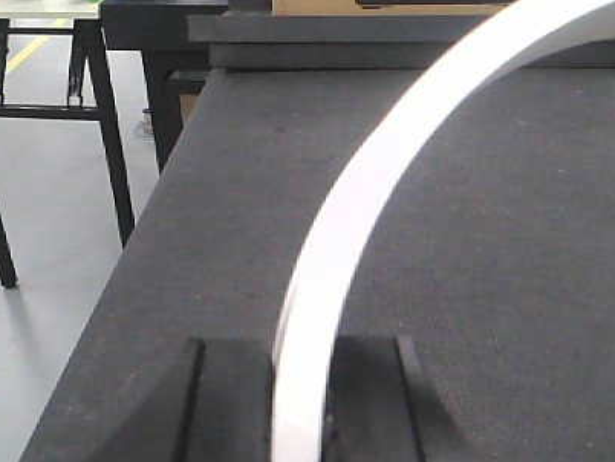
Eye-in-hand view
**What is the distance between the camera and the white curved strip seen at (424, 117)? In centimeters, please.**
approx. 10.8 centimeters

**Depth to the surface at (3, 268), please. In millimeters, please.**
approx. 1978 millimeters

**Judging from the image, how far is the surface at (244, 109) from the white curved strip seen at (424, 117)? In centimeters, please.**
approx. 89.0 centimeters

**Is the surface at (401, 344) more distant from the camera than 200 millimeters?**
no

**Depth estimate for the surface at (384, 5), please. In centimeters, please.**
approx. 104.2 centimeters

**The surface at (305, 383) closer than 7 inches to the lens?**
yes

